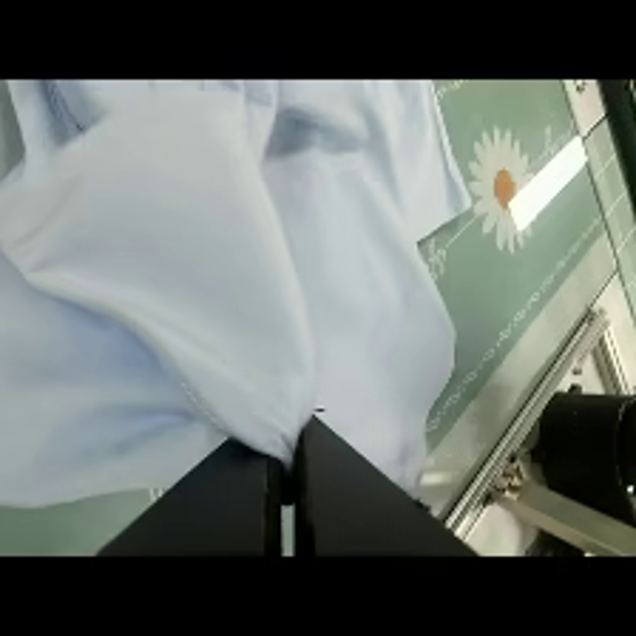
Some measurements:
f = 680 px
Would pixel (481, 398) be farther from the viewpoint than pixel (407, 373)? Yep
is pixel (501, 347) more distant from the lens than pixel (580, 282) Nope
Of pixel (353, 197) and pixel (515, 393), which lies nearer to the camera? Pixel (353, 197)
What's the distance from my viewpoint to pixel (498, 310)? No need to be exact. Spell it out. Sixty-three centimetres
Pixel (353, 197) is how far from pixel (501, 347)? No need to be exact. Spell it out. Twenty-four centimetres
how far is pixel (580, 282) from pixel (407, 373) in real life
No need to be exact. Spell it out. Thirty-three centimetres
